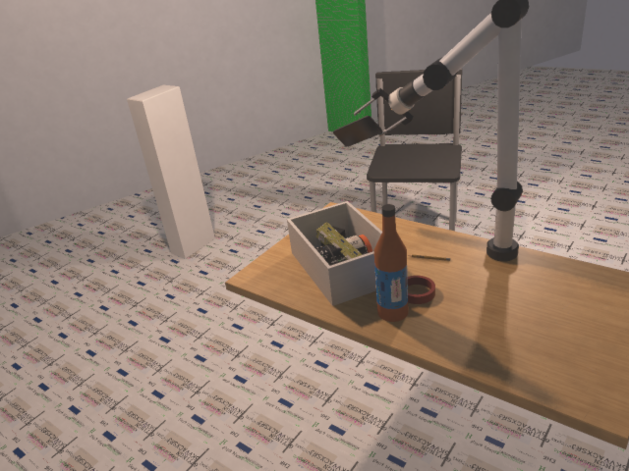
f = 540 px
How distant is the surface at (129, 421) from the bottle at (391, 270), in m? I get 1.35 meters.
Is the bottle at (391, 270) or is the phone at (358, 130) the farther one from the camera? The phone is more distant.
Which is the far one, the surface at (129, 421) or the surface at (601, 312)? The farther one is the surface at (129, 421).
So how far away from us is the surface at (409, 267) in this picture, in m? Maybe 1.54 meters.
